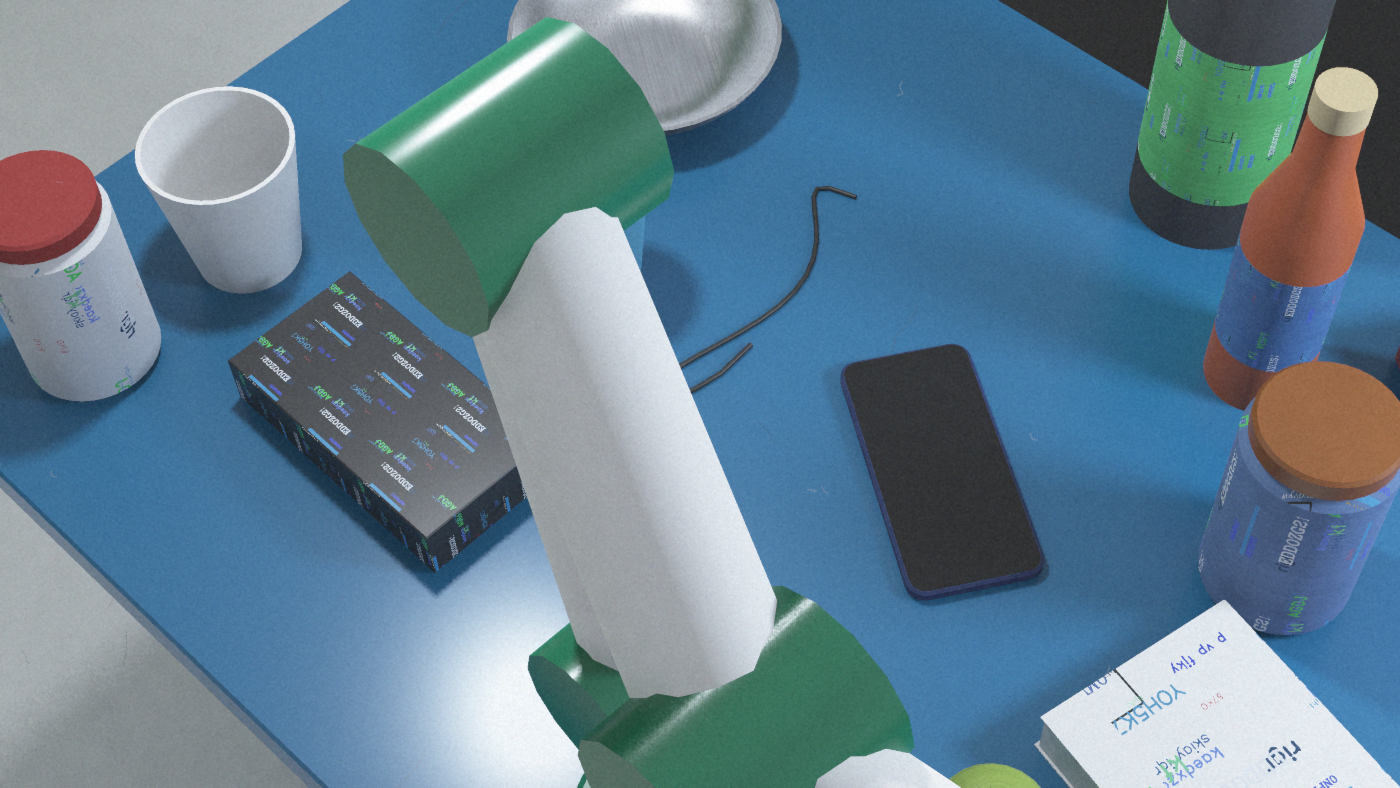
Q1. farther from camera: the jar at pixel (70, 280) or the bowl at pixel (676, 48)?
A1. The bowl is deeper.

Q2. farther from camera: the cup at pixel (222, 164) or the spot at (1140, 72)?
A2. The spot at (1140, 72) is deeper.

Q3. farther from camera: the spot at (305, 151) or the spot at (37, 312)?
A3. The spot at (305, 151) is deeper.

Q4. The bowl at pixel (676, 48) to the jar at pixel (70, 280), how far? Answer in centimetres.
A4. Somewhere around 43.4 cm.

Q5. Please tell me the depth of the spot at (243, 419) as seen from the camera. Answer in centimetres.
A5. About 119.1 cm.

